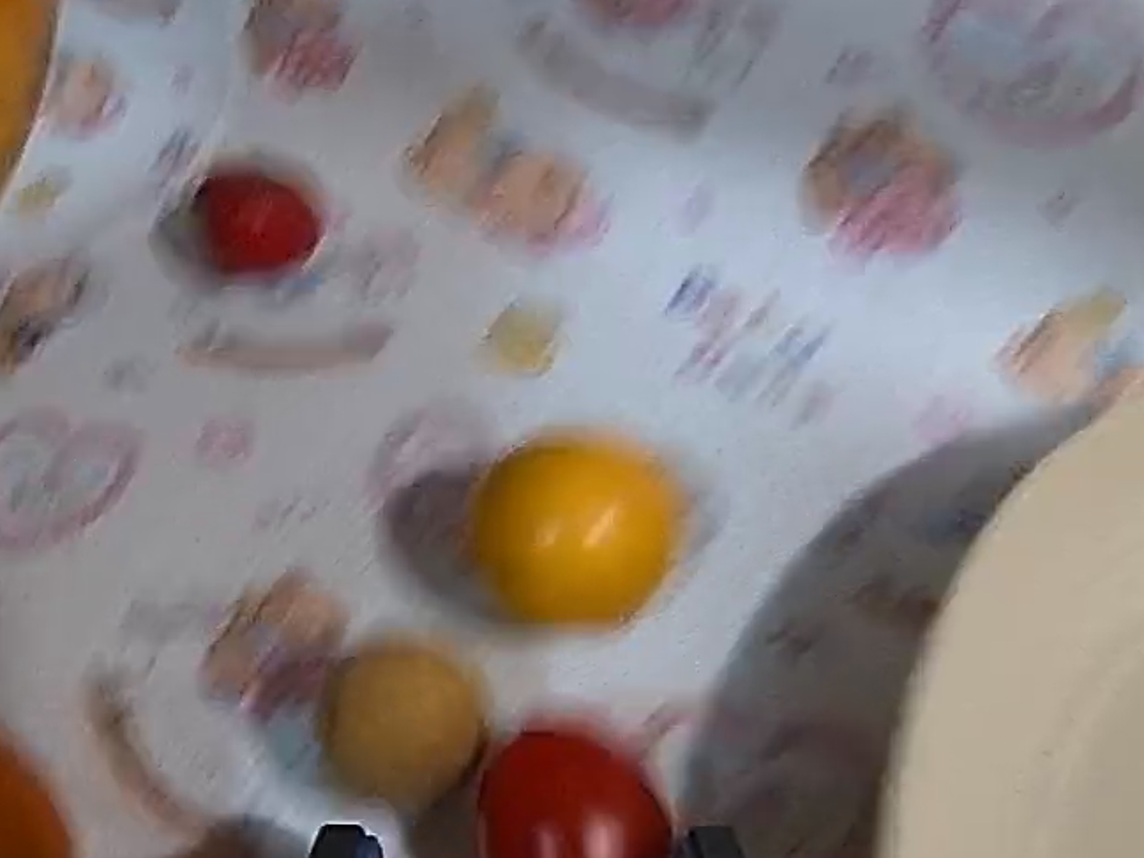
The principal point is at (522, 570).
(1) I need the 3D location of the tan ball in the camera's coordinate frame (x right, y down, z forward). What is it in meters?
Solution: -0.016, 0.018, 0.140
